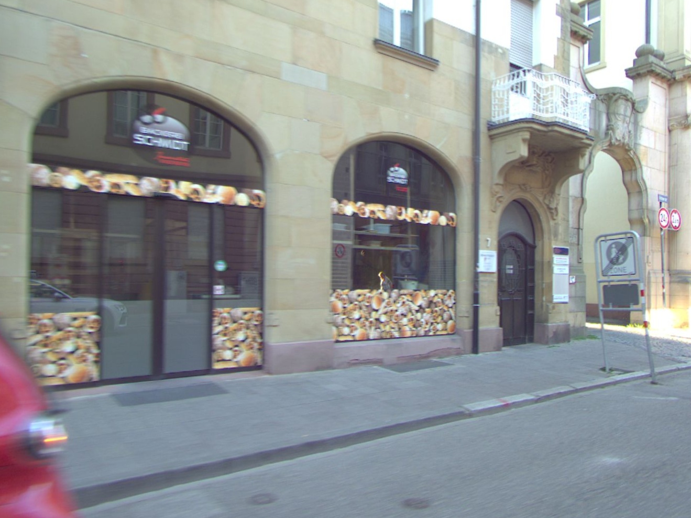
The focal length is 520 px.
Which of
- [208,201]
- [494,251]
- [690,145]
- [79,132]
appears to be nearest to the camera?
[208,201]

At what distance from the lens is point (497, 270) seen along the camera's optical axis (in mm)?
11009

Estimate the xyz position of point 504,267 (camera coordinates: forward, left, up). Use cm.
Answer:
(1111, -337, -18)

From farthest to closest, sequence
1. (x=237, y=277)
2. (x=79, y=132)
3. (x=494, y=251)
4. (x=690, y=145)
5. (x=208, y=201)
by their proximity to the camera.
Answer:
(x=237, y=277), (x=690, y=145), (x=494, y=251), (x=79, y=132), (x=208, y=201)

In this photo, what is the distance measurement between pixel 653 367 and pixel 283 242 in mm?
6632

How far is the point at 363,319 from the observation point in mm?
8585

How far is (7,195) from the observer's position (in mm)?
5326

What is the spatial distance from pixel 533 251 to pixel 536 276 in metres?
0.54

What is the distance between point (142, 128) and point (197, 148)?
3618 millimetres

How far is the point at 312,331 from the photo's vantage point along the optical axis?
769cm

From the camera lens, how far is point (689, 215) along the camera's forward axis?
52.6ft

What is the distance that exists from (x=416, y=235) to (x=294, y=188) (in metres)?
4.61

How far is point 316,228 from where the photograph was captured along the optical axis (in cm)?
772

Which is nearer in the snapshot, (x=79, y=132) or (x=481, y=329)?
(x=79, y=132)

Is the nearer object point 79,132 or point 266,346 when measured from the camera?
point 266,346

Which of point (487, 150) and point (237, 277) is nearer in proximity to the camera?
point (487, 150)

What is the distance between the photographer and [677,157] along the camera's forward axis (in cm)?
1567

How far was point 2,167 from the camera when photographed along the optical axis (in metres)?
5.33

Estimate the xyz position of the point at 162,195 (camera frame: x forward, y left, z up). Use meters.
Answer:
(6.65, 2.39, 0.79)

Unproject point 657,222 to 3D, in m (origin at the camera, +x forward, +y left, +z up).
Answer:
(15.03, -8.81, 0.97)

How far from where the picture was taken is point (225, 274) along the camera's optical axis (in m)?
15.9

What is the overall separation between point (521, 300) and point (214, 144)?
7.14 m

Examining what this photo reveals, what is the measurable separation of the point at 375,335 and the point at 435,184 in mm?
3369
